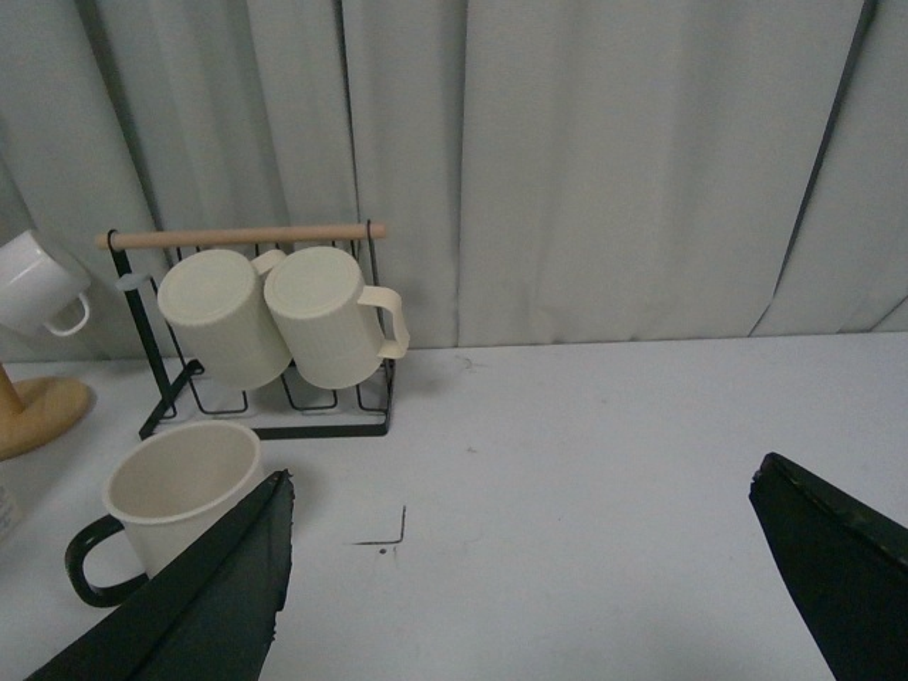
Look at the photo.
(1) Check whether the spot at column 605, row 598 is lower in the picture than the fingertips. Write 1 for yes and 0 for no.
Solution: 1.
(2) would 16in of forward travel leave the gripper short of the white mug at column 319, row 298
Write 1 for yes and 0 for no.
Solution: 0
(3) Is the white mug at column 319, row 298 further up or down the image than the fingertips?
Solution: In the image, the white mug at column 319, row 298 appears further up.
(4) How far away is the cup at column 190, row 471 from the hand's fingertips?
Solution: It's 14.7in.
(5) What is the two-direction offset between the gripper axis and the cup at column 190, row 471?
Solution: The gripper should go 7.9in left and 8.4in down.
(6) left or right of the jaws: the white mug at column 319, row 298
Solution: Left for the white mug at column 319, row 298.
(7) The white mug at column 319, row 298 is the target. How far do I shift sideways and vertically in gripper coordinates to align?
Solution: It's 4.3in left and 4.3in down.
